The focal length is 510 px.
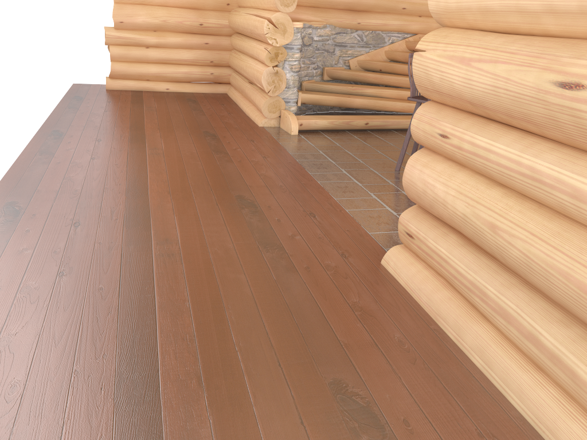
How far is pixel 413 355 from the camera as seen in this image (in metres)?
2.72

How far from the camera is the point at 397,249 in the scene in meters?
3.64

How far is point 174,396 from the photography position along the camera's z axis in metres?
2.31

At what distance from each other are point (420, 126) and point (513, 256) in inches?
46.3

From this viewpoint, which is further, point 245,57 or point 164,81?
point 164,81

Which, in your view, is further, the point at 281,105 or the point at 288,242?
the point at 281,105

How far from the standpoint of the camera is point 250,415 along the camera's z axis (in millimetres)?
2234

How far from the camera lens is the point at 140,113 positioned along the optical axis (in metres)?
7.94

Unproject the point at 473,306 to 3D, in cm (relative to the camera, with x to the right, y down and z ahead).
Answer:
(103, 50, 291)

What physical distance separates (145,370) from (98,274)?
1.06 metres

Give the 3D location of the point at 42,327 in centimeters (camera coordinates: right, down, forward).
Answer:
(-134, 58, 271)

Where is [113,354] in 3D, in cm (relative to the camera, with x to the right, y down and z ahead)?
(-91, 67, 255)

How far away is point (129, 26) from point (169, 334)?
8229 mm

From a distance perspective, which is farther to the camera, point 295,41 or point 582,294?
point 295,41

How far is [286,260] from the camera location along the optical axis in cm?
364

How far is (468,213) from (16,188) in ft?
12.8

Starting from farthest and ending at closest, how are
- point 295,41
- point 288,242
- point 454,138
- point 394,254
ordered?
point 295,41, point 288,242, point 394,254, point 454,138

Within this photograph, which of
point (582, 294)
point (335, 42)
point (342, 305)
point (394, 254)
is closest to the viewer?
point (582, 294)

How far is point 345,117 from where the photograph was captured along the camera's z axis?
25.7 ft

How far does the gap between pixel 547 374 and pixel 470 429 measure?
1.57 ft

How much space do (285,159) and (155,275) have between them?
310cm

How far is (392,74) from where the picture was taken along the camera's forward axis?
876cm

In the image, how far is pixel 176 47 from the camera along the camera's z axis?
9815mm
